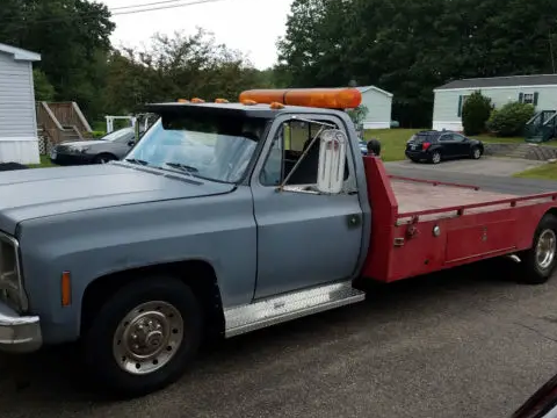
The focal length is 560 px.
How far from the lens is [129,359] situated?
12.6ft

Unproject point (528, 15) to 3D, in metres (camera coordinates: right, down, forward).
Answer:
(25.91, -20.02, 57.44)

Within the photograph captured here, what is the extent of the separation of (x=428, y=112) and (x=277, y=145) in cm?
6339

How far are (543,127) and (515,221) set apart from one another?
32014 mm

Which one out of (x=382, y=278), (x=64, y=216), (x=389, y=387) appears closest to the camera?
(x=64, y=216)

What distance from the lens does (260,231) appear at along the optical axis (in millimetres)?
4311

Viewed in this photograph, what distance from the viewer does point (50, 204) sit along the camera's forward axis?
3.62 meters

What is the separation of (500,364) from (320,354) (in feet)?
4.93

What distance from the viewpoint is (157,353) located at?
3963mm

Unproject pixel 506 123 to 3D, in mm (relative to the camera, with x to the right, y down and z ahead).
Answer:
(15181, -5679, 36964)

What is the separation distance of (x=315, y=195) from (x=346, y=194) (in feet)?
1.32

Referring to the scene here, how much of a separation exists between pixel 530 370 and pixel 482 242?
5.98ft

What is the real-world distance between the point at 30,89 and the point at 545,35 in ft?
176

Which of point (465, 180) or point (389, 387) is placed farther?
point (465, 180)

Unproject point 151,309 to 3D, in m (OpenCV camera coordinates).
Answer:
(-0.88, 0.69, 3.87)

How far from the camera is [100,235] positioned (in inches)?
140

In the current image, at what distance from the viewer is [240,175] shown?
14.4ft

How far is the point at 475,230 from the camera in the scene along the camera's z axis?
19.5 ft

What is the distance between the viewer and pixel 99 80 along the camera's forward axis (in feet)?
213

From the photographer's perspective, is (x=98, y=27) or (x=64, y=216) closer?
(x=64, y=216)

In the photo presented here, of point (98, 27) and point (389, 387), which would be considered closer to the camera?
point (389, 387)

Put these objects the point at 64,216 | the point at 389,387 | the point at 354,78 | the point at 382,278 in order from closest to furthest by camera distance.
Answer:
the point at 64,216
the point at 389,387
the point at 382,278
the point at 354,78

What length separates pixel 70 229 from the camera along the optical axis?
11.3 ft
